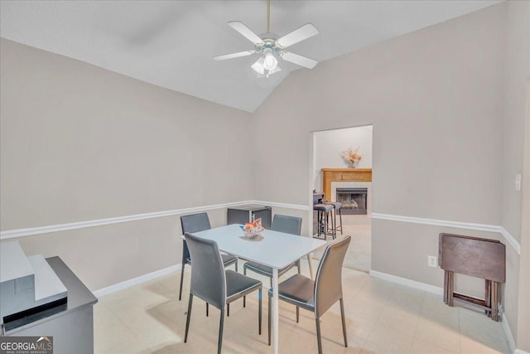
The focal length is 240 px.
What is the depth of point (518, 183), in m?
1.871
